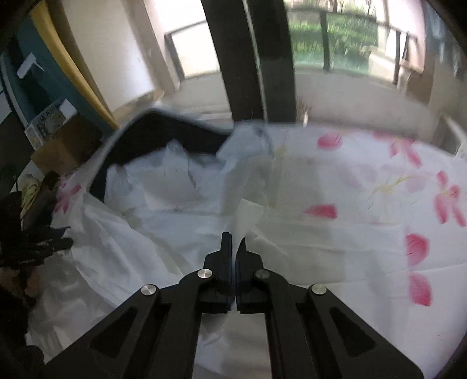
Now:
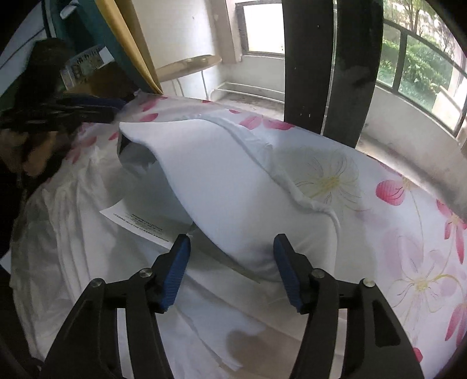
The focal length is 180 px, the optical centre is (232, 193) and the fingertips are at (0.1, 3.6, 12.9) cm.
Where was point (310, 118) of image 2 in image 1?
[253, 115]
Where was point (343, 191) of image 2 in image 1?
[291, 153]
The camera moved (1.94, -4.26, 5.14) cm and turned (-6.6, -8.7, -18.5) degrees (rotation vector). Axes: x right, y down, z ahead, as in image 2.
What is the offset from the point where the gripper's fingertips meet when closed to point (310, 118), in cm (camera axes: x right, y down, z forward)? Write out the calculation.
In image 1: (253, 115)
Lens distortion: too large to triangulate
Depth ~ 24.1 cm
Right of the camera ~ 11.9 cm
Down from the camera ~ -11.6 cm
Offset = (right, down, depth) - fingertips = (11.9, -11.6, 24.1) - (0.1, 3.6, 12.9) = (11.8, -15.2, 11.2) cm
If I closed now, would that point be between the fingertips? no
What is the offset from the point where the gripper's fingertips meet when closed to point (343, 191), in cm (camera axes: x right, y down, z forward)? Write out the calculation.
In image 1: (291, 153)
Lens distortion: large, but it has little effect on this depth
Without the rotation = (291, 153) rotated by (6.6, 8.7, 18.5) degrees = (339, 155)
Shift in y = 155 - 191 = -36 px
Pixels from centre = 155 - 193 = -38 px
Depth = (focal length * move down - pixels from centre * move ahead) / shift = (180 * (-4.26) - (-38) * 5.14) / (-36) = (-766.8 - (-195.32)) / (-36) = -571.48 / (-36) = 15.9 cm
Right of the camera ~ 11.2 cm
Down from the camera ~ -0.2 cm
Offset = (right, down, depth) - fingertips = (11.2, -0.2, 15.9) - (0.1, 3.6, 12.9) = (11.1, -3.8, 3.0) cm
If I closed now, would that point be between the fingertips? no
